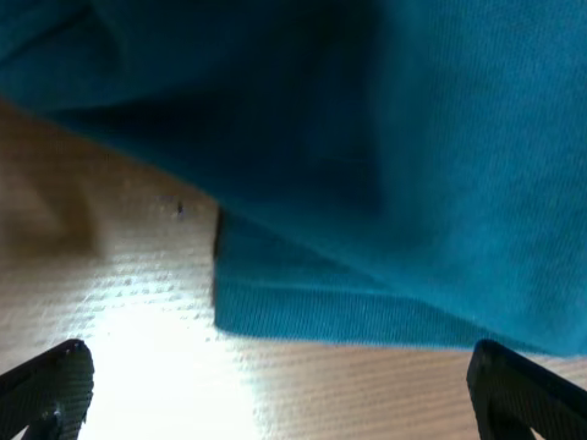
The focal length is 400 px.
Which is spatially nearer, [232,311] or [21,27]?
[21,27]

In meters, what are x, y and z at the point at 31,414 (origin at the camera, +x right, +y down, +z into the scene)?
(-0.051, 0.038, 0.073)

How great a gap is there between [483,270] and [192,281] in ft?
0.334

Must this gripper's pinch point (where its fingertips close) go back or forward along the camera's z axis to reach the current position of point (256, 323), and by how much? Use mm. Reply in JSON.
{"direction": "forward", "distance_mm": 40}

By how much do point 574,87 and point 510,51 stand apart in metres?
0.021

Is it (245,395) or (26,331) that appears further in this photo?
(245,395)

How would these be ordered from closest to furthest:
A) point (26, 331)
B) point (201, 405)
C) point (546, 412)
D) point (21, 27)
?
point (546, 412) → point (21, 27) → point (26, 331) → point (201, 405)

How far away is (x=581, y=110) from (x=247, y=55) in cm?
9.7

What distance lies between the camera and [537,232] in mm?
135

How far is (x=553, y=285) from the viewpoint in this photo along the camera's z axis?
0.142 meters

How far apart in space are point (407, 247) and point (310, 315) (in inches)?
1.62

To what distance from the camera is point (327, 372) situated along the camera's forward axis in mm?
158

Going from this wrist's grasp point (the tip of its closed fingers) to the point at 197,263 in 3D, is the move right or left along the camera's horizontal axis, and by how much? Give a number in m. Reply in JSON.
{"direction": "left", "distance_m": 0.027}

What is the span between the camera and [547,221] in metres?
0.133

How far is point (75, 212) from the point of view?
0.116 m

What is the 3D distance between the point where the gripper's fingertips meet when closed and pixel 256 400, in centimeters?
6.5

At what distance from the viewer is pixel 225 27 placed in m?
0.110

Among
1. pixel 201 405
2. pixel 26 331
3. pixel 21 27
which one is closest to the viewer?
pixel 21 27

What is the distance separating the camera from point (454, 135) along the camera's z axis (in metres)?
0.123

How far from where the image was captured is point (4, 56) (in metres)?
0.096

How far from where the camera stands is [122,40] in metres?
0.100

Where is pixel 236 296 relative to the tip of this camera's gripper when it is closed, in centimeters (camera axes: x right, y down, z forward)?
(-1.4, -0.8, 3.8)

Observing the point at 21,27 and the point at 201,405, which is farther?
the point at 201,405

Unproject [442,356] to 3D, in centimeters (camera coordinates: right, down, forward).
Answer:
(6.5, 6.0, 17.8)

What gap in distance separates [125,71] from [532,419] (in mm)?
118

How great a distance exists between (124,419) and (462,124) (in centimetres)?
14.7

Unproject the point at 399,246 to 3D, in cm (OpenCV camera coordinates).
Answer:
(3.6, 0.9, 13.8)
